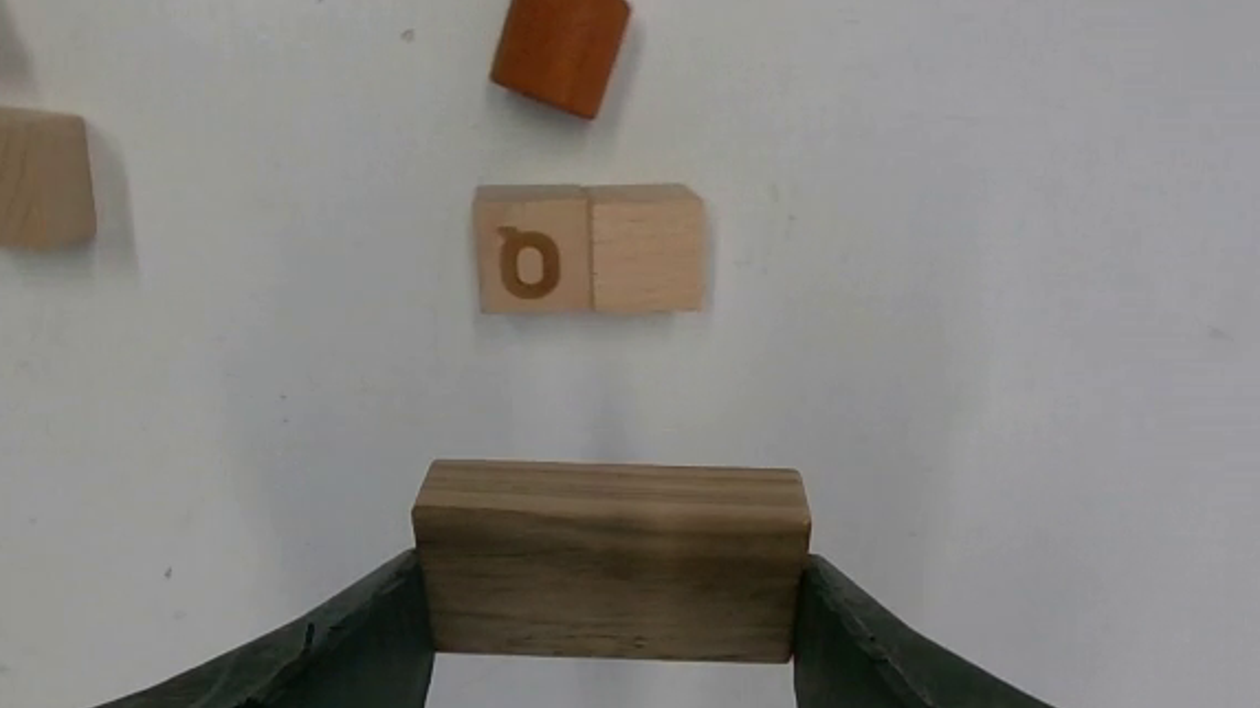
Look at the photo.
Question: How far are the long brown wood block @ (612,559) and the orange cylinder @ (559,38) from each other?
Answer: roughly 0.140 m

Question: For the long brown wood block @ (612,559) and the tan lettered double block @ (592,249), which is farther from the camera?
Answer: the tan lettered double block

Question: What does the long brown wood block @ (612,559) measure lengthwise?
Answer: roughly 0.059 m

